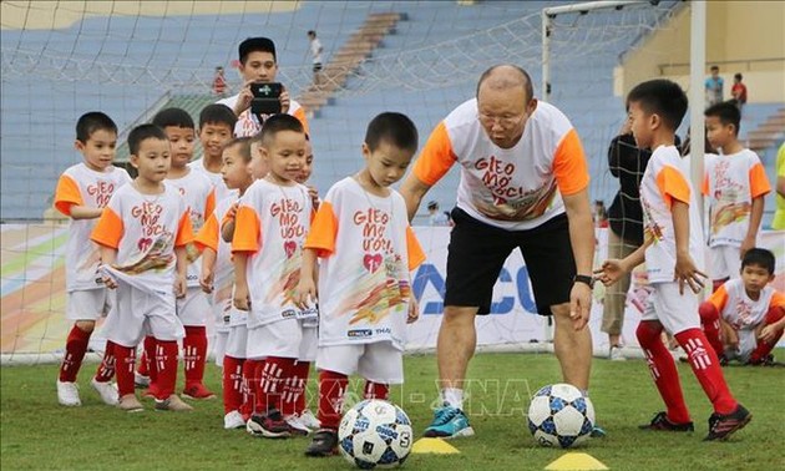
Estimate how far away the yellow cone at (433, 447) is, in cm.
660.2
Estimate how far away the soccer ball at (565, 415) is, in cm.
661.3
